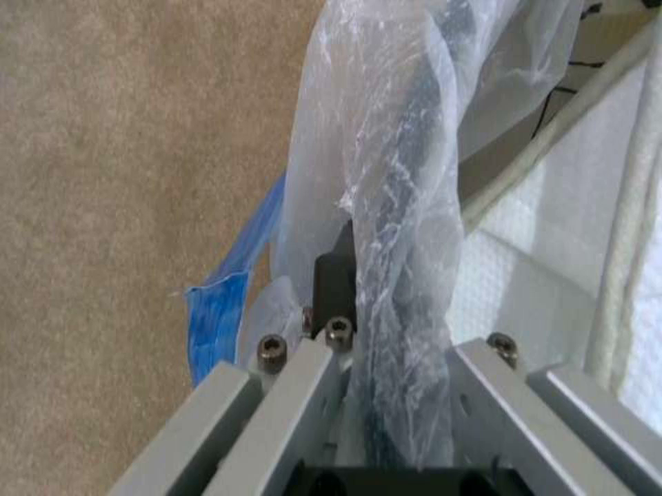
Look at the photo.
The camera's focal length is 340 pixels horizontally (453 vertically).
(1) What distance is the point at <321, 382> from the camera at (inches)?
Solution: 3.2
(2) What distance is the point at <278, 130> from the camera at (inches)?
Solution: 18.8
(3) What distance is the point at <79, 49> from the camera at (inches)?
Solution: 17.2
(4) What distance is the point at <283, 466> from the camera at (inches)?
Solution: 2.6
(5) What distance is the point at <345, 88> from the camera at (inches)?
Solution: 5.6
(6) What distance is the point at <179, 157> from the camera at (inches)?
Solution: 17.2
